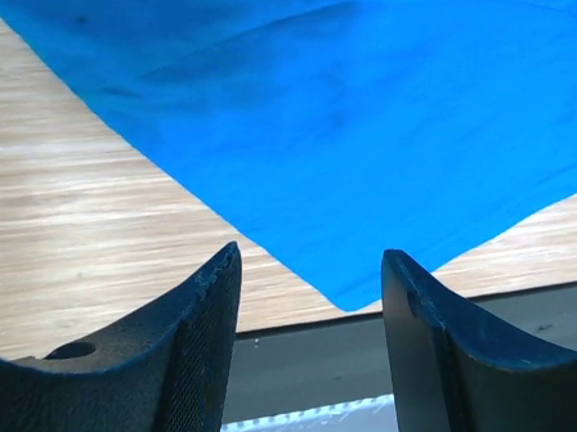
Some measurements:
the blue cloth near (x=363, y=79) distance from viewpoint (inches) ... 6.7
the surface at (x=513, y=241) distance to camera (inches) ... 10.4
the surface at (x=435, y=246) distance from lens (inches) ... 9.9
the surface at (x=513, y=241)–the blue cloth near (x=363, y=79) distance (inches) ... 5.8
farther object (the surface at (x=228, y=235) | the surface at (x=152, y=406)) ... surface at (x=228, y=235)
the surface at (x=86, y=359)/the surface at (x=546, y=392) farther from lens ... surface at (x=86, y=359)
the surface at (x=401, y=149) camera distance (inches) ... 7.8
